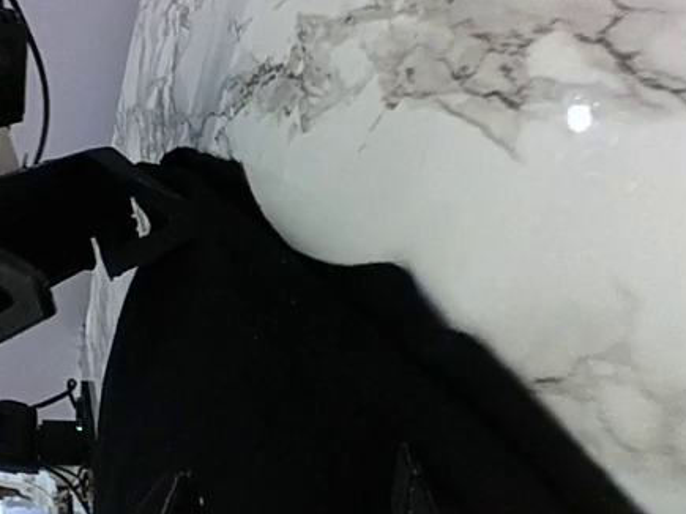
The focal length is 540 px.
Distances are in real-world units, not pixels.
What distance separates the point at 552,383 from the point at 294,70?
0.453ft

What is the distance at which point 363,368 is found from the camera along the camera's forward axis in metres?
0.13

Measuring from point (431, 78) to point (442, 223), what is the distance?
1.32 inches

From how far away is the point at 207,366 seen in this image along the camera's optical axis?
19.3 cm

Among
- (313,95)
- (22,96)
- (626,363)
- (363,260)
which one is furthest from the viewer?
(22,96)

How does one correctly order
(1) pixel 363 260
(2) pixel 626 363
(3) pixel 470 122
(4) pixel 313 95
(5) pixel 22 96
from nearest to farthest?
(2) pixel 626 363
(3) pixel 470 122
(1) pixel 363 260
(4) pixel 313 95
(5) pixel 22 96

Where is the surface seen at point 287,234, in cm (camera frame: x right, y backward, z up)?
(-1.8, -17.5, 0.7)

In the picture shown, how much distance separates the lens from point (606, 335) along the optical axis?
0.08 meters

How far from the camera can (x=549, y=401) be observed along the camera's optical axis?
0.280ft

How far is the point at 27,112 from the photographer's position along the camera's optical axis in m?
0.59

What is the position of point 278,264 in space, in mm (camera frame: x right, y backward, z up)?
(-21, -172, -2)

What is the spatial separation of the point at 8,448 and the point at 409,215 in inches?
24.96

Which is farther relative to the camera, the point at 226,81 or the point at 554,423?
the point at 226,81

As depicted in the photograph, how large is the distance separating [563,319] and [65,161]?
23.7 centimetres

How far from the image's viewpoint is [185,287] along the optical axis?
8.97 inches

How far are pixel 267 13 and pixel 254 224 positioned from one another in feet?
0.29

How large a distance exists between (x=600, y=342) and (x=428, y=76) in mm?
70

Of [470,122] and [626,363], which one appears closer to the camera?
[626,363]

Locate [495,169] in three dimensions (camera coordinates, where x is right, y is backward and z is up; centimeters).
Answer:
(2.9, -10.0, 1.6)

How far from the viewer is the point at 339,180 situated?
0.488 ft

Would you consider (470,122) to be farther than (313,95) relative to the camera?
No

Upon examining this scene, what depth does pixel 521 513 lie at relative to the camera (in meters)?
0.08

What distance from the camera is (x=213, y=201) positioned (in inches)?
8.93
